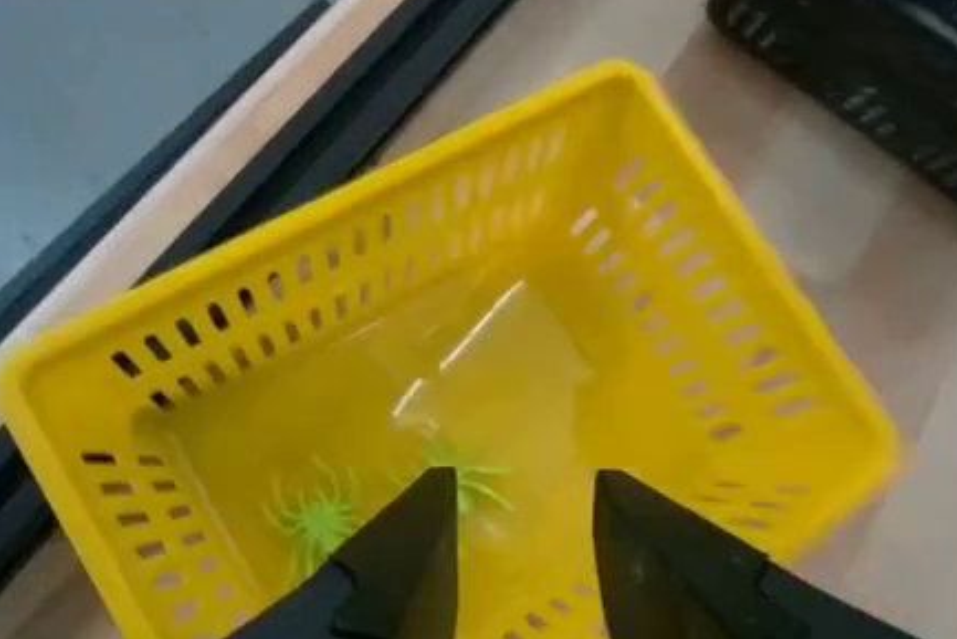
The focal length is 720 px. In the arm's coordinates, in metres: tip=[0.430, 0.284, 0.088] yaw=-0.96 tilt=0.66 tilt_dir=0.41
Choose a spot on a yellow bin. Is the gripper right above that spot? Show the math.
Yellow bin: at (412, 392)
Going straight down, the gripper lands at: (456, 538)
Offset right in the picture ~ -0.012 m
Offset up in the picture ~ 0.039 m
Picture right, in the arm's axes = (cos(yaw), sin(yaw)) = (cos(-0.96), sin(-0.96)) = (0.574, -0.819)
Picture up, in the arm's axes = (-sin(yaw), cos(yaw)) = (0.819, 0.574)
Move = offset right * picture right + offset up * picture up = -0.012 * (0.574, -0.819) + 0.039 * (0.819, 0.574) = (0.025, 0.032) m
Goal = tip + move = (0.430, 0.284) + (0.025, 0.032) = (0.455, 0.316) m
Length of the move = sqrt(0.025**2 + 0.032**2) = 0.041 m
Lined up (within 0.02 m)? 0.041 >= 0.02, so no
